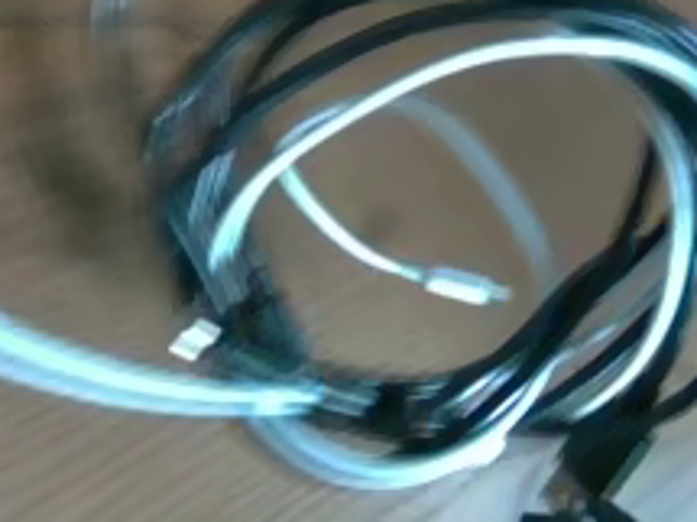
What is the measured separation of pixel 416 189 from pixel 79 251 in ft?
0.49

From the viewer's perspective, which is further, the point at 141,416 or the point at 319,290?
the point at 319,290

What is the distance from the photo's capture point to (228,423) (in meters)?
0.30

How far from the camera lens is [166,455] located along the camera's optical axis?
10.98 inches

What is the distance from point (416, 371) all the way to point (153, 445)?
120mm

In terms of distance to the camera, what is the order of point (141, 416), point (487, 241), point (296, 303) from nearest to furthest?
point (141, 416), point (296, 303), point (487, 241)

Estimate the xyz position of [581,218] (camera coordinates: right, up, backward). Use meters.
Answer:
(0.099, 0.019, -0.471)

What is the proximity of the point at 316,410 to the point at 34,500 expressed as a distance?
75mm

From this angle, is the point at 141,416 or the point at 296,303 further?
the point at 296,303

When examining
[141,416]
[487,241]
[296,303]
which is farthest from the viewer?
[487,241]

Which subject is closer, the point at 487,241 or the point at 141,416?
the point at 141,416

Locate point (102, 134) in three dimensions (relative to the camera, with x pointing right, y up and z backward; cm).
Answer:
(-6.3, 3.2, -26.3)

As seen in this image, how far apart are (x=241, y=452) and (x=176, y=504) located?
2.7cm

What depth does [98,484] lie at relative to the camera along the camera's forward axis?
26.1cm

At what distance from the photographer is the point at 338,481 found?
33.5 centimetres

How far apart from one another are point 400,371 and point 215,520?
0.09 metres

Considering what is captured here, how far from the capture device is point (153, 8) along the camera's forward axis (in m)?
0.28

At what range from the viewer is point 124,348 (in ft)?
0.88

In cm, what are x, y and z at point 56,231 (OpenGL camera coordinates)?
(-7.2, 0.7, -25.2)

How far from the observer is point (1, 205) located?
239 millimetres

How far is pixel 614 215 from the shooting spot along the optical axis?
49.5 centimetres

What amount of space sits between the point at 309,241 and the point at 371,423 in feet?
0.36

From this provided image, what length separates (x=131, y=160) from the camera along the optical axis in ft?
0.89
